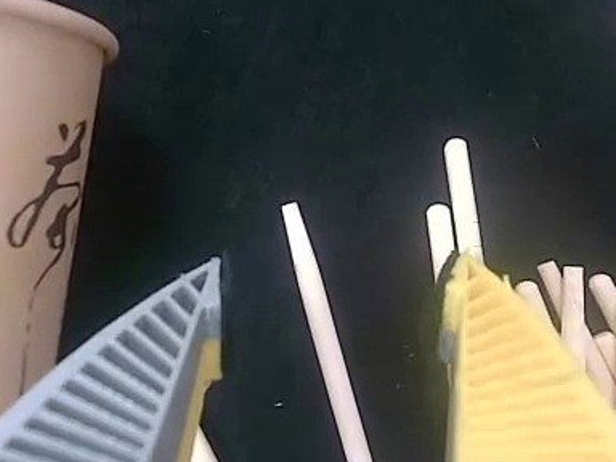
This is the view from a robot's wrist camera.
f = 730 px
> What is the depth value of point column 18, row 101 in centimetres?
12.2 centimetres.
> What depth does the camera see point column 235, row 262 at in centimetres?
17.7 centimetres.
> Is point column 398, row 194 less than 30 centimetres away from where the picture was taken?
Yep.
> How far from the camera would you say point column 222, row 459 is in centimetres?
17.3 centimetres.
